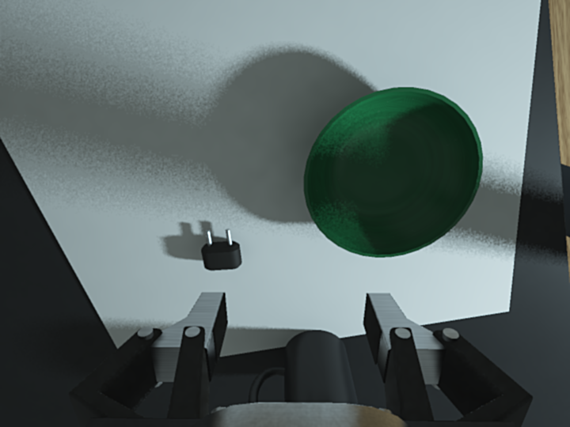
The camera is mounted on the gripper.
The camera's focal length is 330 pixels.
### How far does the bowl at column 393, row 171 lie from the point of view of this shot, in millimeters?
Around 290 mm.

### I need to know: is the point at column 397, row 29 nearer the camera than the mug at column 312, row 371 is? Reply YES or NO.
YES.

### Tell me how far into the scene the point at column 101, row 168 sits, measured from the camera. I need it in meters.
Around 0.290 m.

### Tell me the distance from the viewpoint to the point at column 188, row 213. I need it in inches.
Around 12.2 in.

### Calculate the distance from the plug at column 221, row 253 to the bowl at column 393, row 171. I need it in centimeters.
Around 17.3 cm.

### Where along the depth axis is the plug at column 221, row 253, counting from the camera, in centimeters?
Around 30.5 cm.

